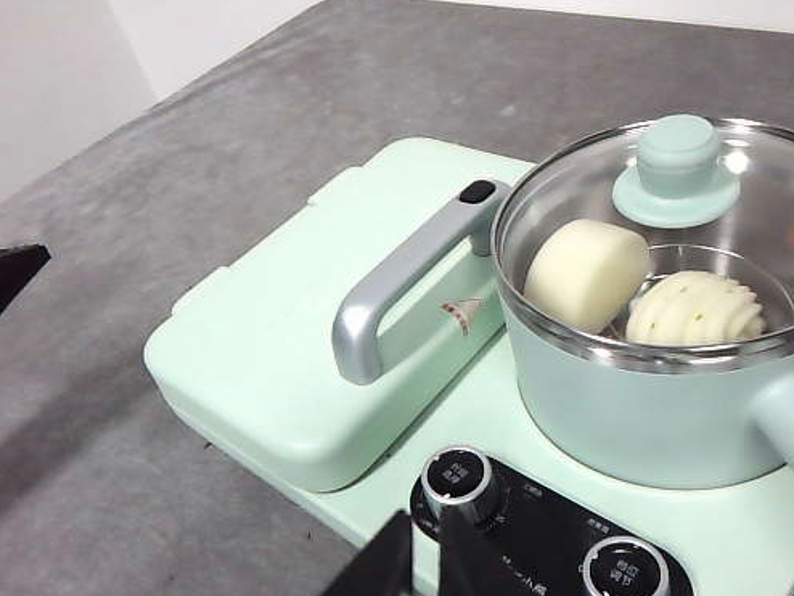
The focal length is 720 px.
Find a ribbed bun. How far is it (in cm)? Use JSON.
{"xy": [696, 310], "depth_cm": 31.3}
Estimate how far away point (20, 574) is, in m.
0.439
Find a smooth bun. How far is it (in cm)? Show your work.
Position in the image: (582, 273)
Edge pixels: (547, 241), (628, 301)
Size in pixels = √((628 - 547)² + (301 - 241)²) = 101 px
True size ≈ 4.8 cm
Distance from the camera = focal length · true size / size in pixels = 720 · 4.8 / 101 = 34.2 cm
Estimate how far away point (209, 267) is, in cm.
61.7
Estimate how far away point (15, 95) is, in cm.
127.2
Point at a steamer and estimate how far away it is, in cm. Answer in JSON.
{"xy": [699, 387], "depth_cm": 27.4}
